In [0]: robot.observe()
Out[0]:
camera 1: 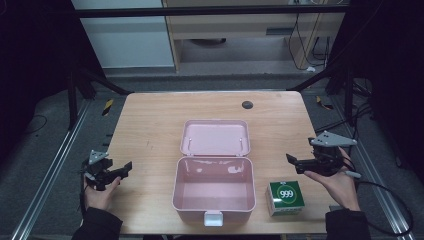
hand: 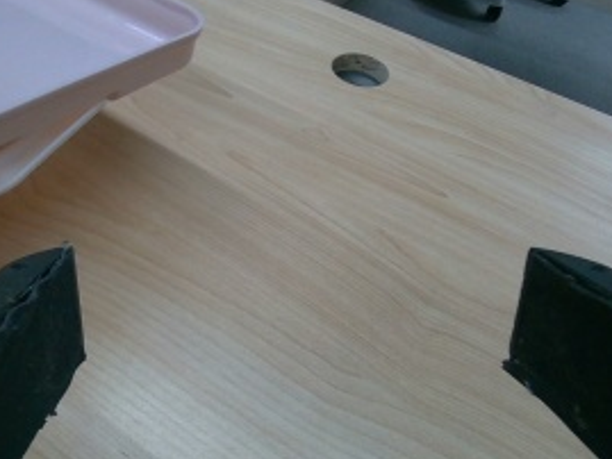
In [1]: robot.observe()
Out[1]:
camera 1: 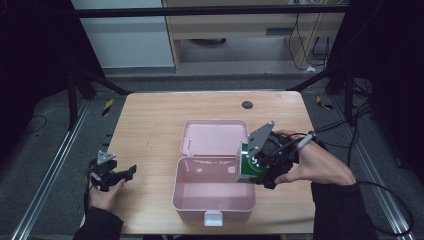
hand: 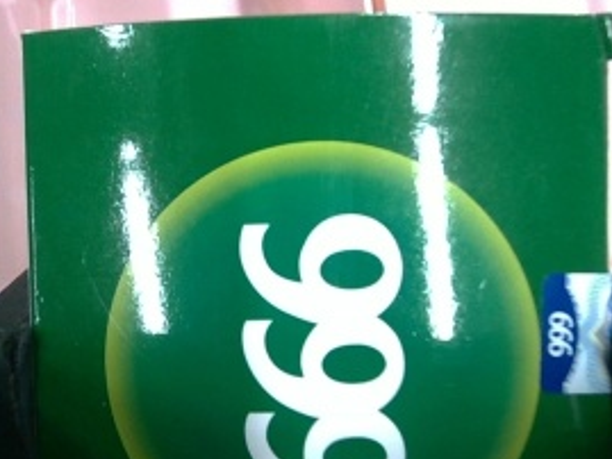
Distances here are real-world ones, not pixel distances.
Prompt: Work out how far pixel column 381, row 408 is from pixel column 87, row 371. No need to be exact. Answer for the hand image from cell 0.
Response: It's about 15 cm.

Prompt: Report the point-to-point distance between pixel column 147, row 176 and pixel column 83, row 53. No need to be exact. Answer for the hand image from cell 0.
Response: Best guess: 9 cm.

